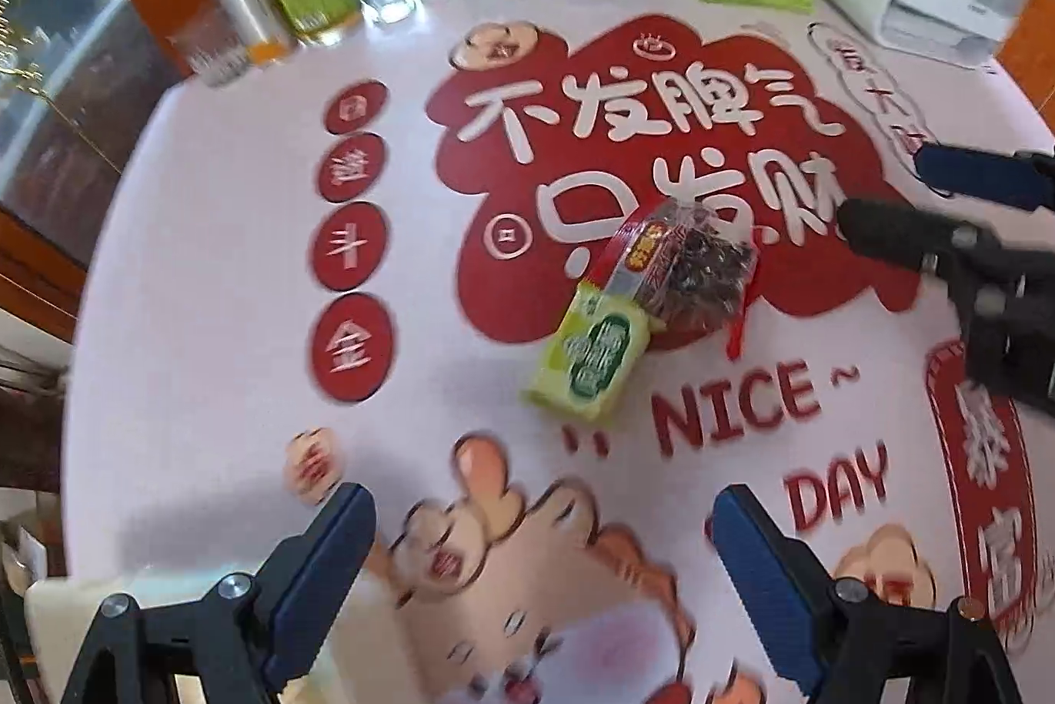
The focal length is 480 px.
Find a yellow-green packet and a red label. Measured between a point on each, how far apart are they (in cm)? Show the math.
Yellow-green packet: at (602, 333), depth ≈ 22.2 cm
Red label: at (350, 243), depth ≈ 27.1 cm
Offset across the image ≈ 15.9 cm
Depth offset = 27.1 − 22.2 = 4.9 cm
Straight-line distance = √(offset across the image² + depth offset²) = √(15.9² + 4.9²) = 16.6 cm
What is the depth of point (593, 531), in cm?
21.2
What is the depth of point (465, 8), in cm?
34.7
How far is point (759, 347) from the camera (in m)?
0.233
